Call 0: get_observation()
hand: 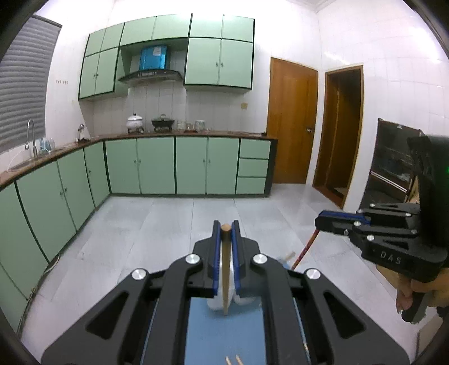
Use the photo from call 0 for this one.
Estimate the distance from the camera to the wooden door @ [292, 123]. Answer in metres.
2.48
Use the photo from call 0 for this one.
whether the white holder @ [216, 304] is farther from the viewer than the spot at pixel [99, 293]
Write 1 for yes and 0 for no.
0
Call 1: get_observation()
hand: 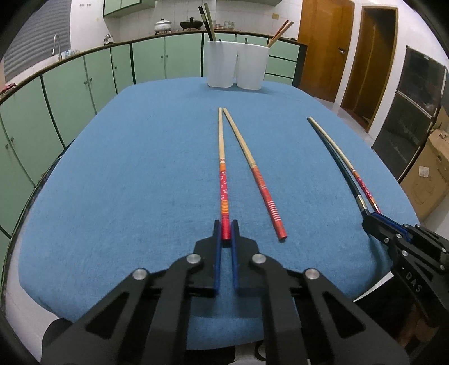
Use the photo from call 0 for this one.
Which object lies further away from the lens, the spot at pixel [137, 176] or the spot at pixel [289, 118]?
spot at pixel [289, 118]
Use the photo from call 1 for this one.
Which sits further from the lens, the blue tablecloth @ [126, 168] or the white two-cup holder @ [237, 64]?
white two-cup holder
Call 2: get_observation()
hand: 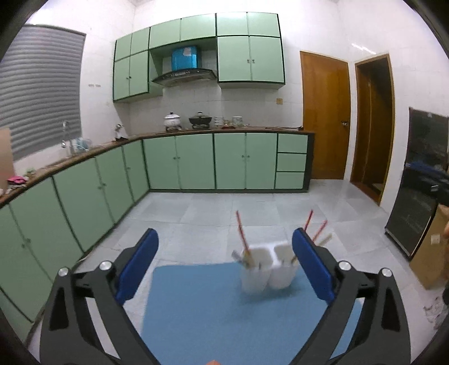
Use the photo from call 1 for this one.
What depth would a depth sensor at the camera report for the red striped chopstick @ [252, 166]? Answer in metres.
0.18
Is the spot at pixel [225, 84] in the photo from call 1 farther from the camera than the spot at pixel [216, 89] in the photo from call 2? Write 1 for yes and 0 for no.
0
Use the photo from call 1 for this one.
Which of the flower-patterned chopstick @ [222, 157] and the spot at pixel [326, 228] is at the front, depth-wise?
spot at pixel [326, 228]
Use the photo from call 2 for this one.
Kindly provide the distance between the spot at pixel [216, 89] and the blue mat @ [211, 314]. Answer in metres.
2.50
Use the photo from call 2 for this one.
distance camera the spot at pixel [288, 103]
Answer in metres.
2.19
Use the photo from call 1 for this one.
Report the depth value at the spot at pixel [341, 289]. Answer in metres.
0.10
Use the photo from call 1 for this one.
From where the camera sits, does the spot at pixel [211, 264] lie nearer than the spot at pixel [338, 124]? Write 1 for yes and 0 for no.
1
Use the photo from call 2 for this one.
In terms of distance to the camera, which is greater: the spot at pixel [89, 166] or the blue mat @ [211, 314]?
spot at pixel [89, 166]
